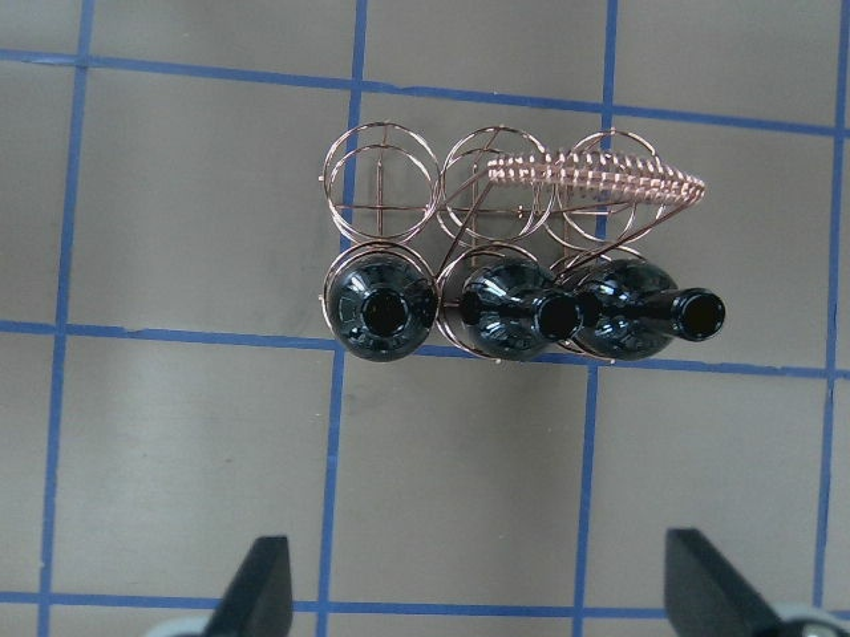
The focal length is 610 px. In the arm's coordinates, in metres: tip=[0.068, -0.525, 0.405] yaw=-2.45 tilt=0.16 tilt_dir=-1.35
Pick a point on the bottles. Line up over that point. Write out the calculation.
Bottles: pixel (511, 312)
Spot straight below the gripper: (411, 404)
Offset right in the picture ≈ 0.056 m
Offset up in the picture ≈ 0.072 m
Picture right, in the arm's axes = (cos(yaw), sin(yaw)) = (cos(-2.45), sin(-2.45)) = (-0.770, -0.638)
Picture up, in the arm's axes = (-sin(yaw), cos(yaw)) = (0.638, -0.770)
Move = offset right × picture right + offset up × picture up = 0.056 × (-0.770, -0.638) + 0.072 × (0.638, -0.770) = (0.003, -0.091) m
New position = tip + move = (0.068, -0.525) + (0.003, -0.091) = (0.071, -0.616) m
Length of the move = √(0.003² + (-0.091)²) = 0.091 m
Already lined up (within 0.02 m)? 0.091 ≥ 0.02, so no
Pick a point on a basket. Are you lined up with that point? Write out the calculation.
Basket: pixel (596, 175)
Spot straight below the gripper: (411, 404)
Offset right in the picture ≈ 0.065 m
Offset up in the picture ≈ 0.119 m
Picture right, in the arm's axes = (cos(yaw), sin(yaw)) = (cos(-2.45), sin(-2.45)) = (-0.770, -0.638)
Picture up, in the arm's axes = (-sin(yaw), cos(yaw)) = (0.638, -0.770)
Move = offset right × picture right + offset up × picture up = 0.065 × (-0.770, -0.638) + 0.119 × (0.638, -0.770) = (0.026, -0.133) m
New position = tip + move = (0.068, -0.525) + (0.026, -0.133) = (0.094, -0.658) m
Length of the move = √(0.026² + (-0.133)²) = 0.136 m
Lined up (within 0.02 m)? 0.136 ≥ 0.02, so no
